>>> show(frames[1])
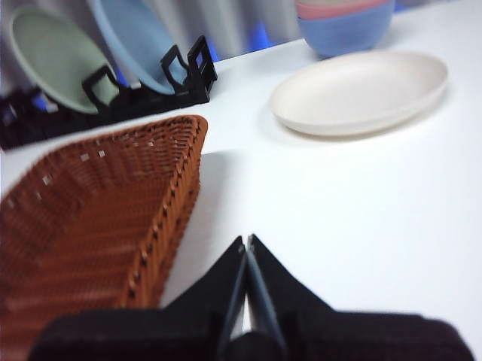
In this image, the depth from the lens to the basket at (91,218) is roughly 364 millimeters.
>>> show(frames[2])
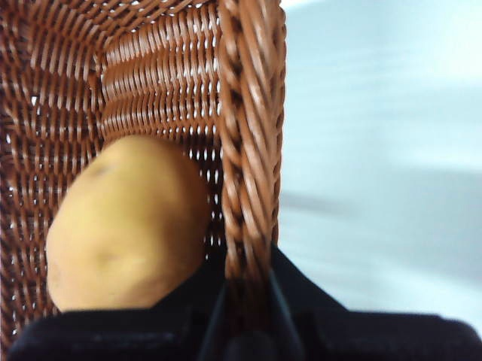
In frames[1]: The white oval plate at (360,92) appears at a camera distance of 436 millimeters.
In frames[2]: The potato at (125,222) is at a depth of 130 millimeters.
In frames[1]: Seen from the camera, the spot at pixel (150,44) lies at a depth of 621 millimeters.
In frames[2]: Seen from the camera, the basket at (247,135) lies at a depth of 96 millimeters.
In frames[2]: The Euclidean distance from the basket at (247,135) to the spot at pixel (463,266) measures 193 millimeters.
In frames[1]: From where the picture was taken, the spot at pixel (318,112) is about 424 millimeters away.
